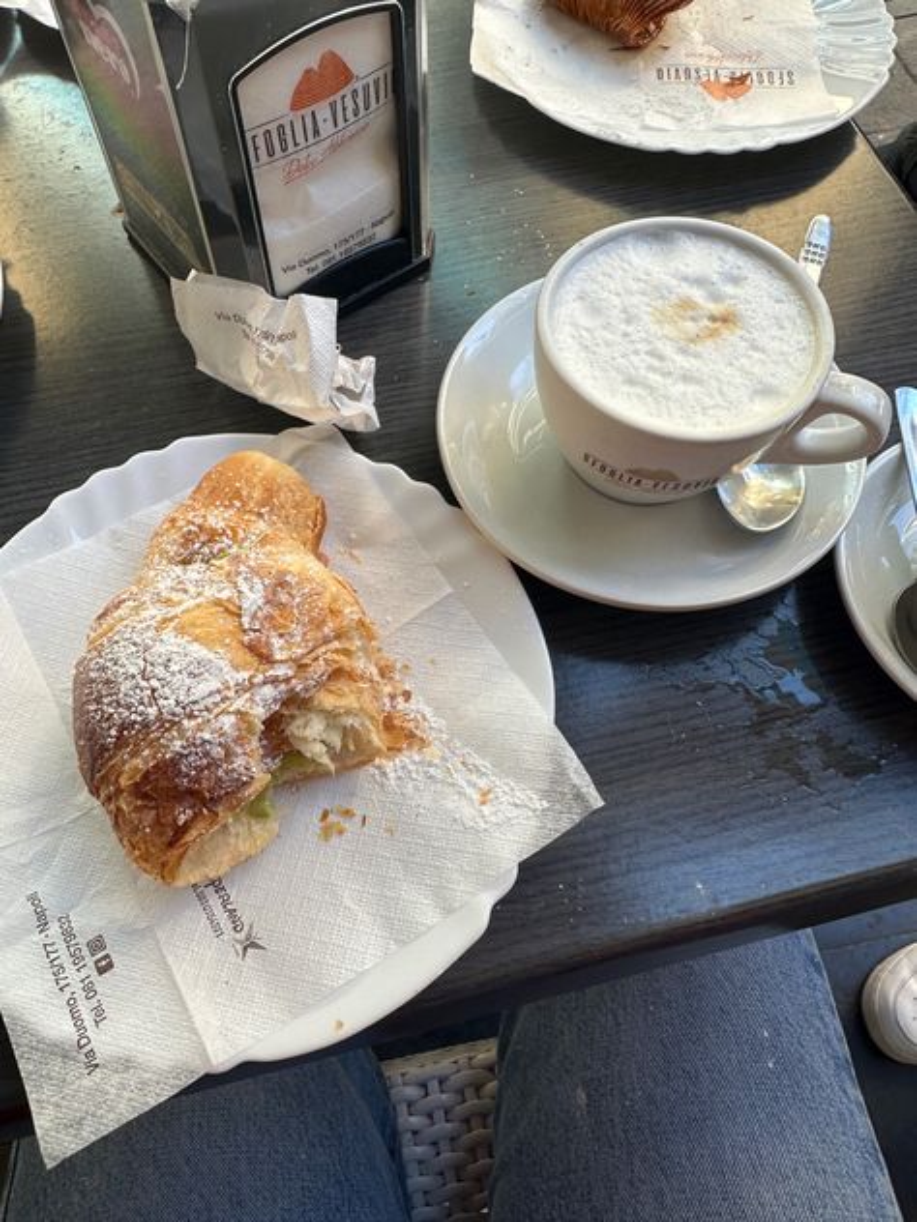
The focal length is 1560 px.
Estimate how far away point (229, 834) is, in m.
0.464
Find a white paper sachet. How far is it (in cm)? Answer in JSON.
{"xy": [275, 350], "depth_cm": 52.9}
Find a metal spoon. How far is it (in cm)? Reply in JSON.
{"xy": [770, 478], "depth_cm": 53.5}
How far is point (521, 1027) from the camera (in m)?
0.591
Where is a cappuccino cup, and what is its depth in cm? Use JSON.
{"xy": [693, 360], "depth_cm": 49.2}
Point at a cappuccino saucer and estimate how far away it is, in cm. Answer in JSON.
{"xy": [600, 524], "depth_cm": 52.6}
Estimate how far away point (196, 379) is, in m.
0.556
